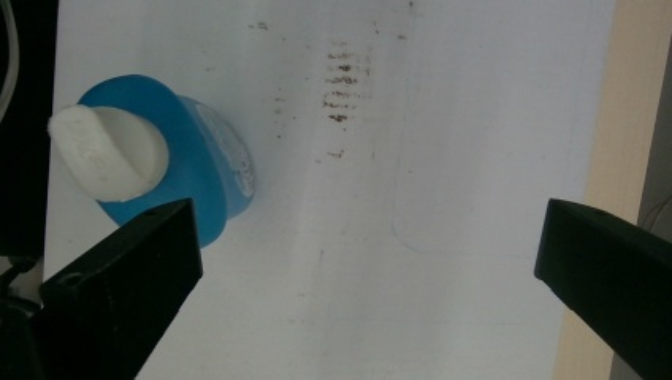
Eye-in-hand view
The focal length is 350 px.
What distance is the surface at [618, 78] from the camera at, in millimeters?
348mm
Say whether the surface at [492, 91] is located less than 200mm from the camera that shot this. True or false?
false
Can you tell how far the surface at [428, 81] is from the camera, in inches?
12.7in
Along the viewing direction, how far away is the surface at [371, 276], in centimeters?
33.1cm
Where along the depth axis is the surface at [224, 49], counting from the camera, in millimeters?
295mm
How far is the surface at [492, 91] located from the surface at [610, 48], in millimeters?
135mm
